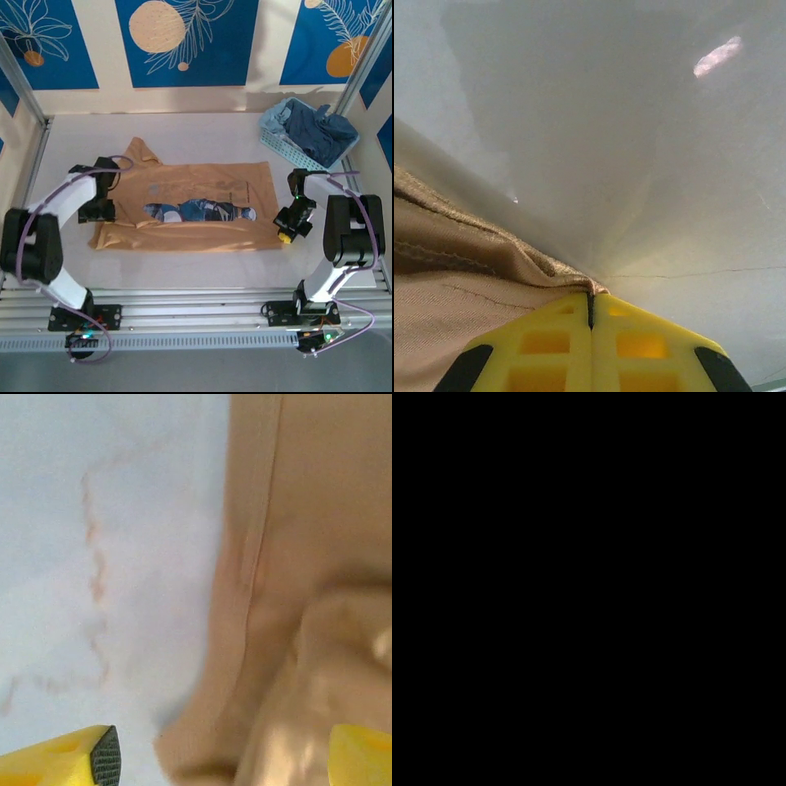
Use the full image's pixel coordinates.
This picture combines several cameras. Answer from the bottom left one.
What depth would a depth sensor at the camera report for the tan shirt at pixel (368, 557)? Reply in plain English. Approximately 11.7 cm.
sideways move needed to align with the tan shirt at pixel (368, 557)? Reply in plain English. For the tan shirt at pixel (368, 557): 4.3 cm right.
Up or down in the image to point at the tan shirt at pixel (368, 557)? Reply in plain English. I'd say up.
